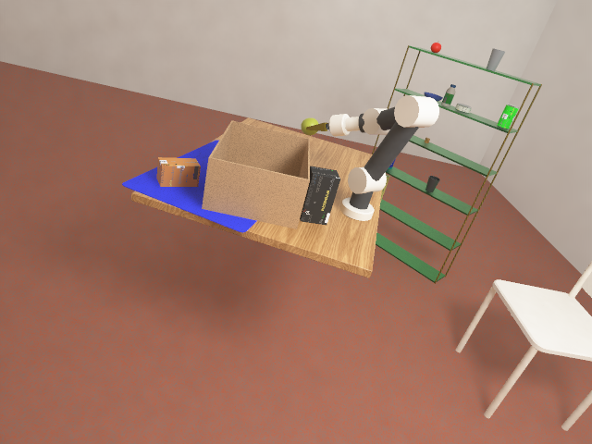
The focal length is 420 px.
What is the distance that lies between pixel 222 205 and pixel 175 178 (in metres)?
0.203

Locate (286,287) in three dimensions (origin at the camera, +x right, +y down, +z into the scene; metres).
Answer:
(-0.054, 0.362, 2.307)

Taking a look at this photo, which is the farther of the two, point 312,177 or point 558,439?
point 558,439

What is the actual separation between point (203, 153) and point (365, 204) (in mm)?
682

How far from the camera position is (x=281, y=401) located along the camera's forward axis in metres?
1.664

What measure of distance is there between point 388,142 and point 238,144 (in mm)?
583

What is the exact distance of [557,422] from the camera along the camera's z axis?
6.247 ft

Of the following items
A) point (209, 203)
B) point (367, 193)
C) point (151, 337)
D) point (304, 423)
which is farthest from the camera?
point (151, 337)

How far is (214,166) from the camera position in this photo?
3.962ft

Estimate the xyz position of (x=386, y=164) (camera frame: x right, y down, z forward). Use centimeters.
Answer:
(29.2, -18.7, 134.6)

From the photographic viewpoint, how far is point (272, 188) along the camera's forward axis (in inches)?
48.60

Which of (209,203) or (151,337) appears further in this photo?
(151,337)

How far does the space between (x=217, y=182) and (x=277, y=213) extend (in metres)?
0.202

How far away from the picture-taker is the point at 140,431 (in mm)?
1434

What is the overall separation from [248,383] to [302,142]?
99.5 centimetres

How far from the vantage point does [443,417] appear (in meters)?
1.780

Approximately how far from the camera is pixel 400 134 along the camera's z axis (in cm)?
126.7

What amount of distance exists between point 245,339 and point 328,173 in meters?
0.975

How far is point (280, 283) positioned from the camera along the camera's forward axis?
7.626 ft

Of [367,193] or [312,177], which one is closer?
[312,177]

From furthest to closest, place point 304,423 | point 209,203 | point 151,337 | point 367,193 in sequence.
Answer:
1. point 151,337
2. point 304,423
3. point 367,193
4. point 209,203

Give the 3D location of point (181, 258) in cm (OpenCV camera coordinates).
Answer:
(-63.7, 20.4, 231.5)

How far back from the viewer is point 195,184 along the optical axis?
54.60 inches
